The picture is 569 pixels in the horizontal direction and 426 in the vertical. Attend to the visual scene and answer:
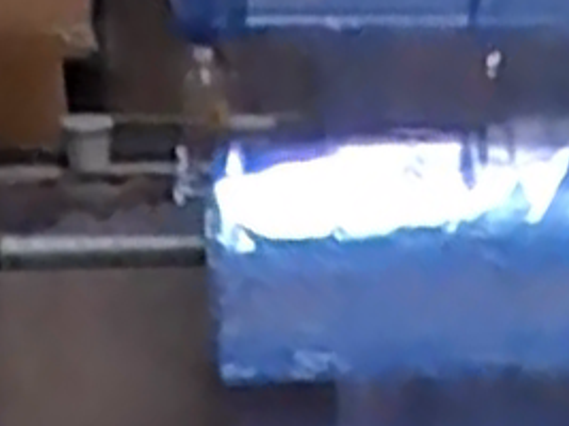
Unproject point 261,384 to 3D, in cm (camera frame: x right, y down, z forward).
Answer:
(-2.8, 21.2, 182.9)

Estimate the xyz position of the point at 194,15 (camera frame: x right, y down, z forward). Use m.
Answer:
(-0.108, -0.241, 1.801)

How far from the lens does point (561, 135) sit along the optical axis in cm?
167.5

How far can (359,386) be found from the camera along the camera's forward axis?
5.739 ft

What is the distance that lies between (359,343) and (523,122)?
1.068 ft

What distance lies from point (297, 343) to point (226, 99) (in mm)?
535

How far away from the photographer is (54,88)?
2317mm

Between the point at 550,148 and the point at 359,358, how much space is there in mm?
337

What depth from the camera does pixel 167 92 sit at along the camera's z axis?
2.235m

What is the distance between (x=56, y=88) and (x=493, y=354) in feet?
2.904

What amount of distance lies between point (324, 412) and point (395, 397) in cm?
12.0

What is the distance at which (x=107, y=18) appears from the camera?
2297 millimetres

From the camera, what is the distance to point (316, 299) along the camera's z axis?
1.621 meters

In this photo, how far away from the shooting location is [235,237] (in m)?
1.725

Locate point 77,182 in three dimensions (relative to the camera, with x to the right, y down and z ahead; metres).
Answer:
(-0.312, -0.048, 2.277)

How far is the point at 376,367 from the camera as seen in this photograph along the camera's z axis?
1.732m

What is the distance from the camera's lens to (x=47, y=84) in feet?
7.616
